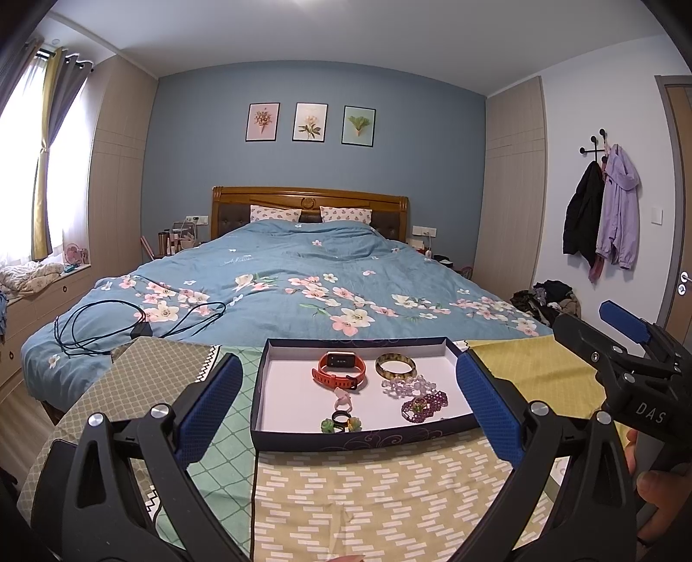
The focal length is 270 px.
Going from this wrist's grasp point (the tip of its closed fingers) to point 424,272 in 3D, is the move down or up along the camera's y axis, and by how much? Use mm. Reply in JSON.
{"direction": "up", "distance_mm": 67}

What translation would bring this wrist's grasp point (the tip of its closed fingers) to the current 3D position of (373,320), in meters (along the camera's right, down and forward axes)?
(0.066, 0.081, 0.586)

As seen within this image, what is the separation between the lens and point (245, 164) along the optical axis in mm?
2193

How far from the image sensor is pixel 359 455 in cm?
22.8

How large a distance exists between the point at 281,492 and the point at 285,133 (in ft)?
8.421

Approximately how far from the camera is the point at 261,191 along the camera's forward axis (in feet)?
7.300

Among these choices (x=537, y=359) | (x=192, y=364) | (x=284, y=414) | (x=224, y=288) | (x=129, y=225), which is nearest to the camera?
(x=284, y=414)

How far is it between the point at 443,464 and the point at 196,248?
1625 millimetres

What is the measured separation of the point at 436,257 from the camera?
8.422 feet

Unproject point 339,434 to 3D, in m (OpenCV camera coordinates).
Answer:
(-0.009, 0.148, 0.222)

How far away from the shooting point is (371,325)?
2.237 ft

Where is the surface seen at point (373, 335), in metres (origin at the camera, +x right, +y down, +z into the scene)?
(0.060, 0.138, 0.636)

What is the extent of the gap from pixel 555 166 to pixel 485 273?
1.317m

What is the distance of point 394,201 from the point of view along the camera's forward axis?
2383mm

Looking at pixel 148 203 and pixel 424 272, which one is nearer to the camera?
pixel 424 272

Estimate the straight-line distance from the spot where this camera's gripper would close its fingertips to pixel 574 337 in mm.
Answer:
130

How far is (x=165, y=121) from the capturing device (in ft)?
6.317

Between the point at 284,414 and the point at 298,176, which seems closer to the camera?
the point at 284,414

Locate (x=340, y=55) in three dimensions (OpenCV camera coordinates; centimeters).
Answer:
(-8.1, -211.9, 187.0)

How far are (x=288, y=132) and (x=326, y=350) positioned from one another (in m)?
2.355

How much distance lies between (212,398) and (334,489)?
0.186 meters

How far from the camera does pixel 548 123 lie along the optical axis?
56.00 inches

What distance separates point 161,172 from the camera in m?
2.076

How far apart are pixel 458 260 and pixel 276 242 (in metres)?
1.926

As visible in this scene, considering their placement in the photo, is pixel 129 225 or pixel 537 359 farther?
pixel 129 225

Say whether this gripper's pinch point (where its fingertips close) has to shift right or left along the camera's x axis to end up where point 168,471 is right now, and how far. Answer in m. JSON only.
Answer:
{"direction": "left", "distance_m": 0.040}

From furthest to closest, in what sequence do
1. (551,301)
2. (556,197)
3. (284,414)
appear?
(556,197)
(551,301)
(284,414)
